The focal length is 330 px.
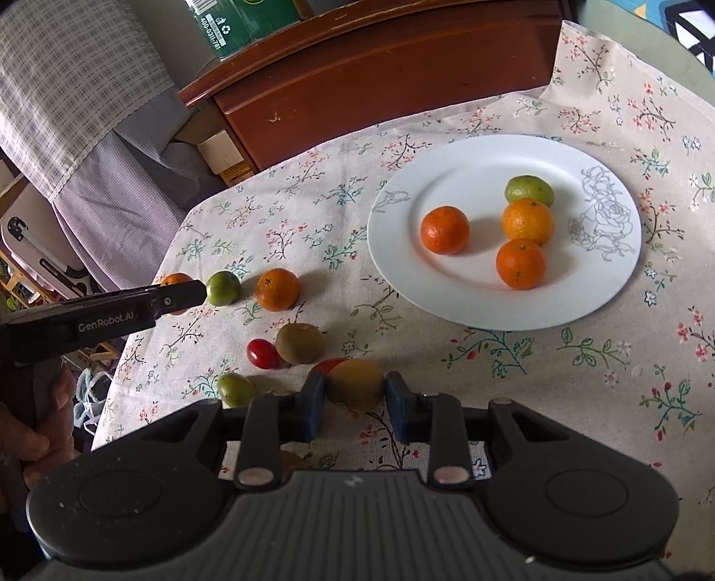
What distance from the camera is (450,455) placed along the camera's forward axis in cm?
6.5

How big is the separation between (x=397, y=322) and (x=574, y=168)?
19.3 centimetres

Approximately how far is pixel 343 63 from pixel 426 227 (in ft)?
0.78

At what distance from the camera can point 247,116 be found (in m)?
0.35

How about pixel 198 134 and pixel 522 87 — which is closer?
pixel 522 87

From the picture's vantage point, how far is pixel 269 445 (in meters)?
0.07

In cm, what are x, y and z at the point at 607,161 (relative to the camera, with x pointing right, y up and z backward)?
(22.1, 12.1, -20.6)

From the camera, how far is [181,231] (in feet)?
1.39

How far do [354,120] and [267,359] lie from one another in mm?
300

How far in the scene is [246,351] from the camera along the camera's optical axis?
0.22 m

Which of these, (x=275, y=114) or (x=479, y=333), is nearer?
(x=479, y=333)

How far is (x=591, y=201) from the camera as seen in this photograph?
19.0 centimetres

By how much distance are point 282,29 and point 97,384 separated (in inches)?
29.00

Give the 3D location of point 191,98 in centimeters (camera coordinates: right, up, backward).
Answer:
(-19.8, 24.9, -31.9)

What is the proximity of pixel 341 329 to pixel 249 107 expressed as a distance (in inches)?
12.16

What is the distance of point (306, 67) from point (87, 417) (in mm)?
818

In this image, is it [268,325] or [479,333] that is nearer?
[479,333]

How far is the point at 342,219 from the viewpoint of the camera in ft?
0.96

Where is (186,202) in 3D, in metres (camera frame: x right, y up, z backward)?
(-0.318, 0.187, -0.562)

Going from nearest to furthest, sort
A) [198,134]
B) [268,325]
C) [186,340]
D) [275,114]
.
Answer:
[268,325] < [186,340] < [275,114] < [198,134]

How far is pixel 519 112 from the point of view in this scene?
0.948 feet

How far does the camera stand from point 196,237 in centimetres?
39.4

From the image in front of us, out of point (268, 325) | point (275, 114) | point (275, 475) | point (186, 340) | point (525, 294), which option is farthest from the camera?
point (275, 114)
